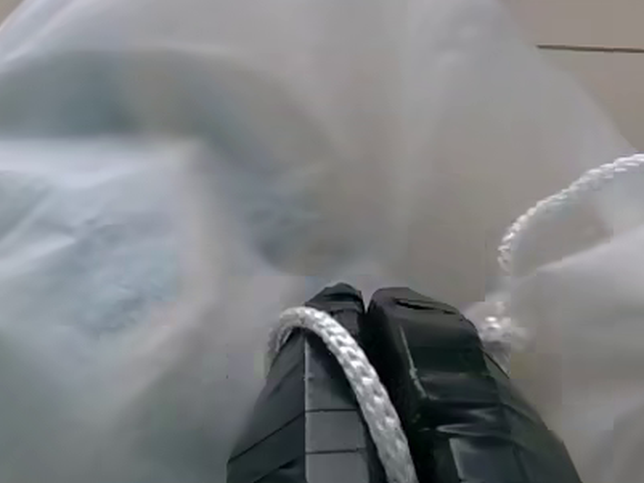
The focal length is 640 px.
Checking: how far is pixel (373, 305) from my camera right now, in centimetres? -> ~8.6 centimetres
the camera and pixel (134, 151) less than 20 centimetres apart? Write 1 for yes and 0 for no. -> 1
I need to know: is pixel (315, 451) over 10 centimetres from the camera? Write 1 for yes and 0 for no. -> 0
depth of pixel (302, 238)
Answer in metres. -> ~0.109 metres
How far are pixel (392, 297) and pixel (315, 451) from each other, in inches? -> ~1.2 inches
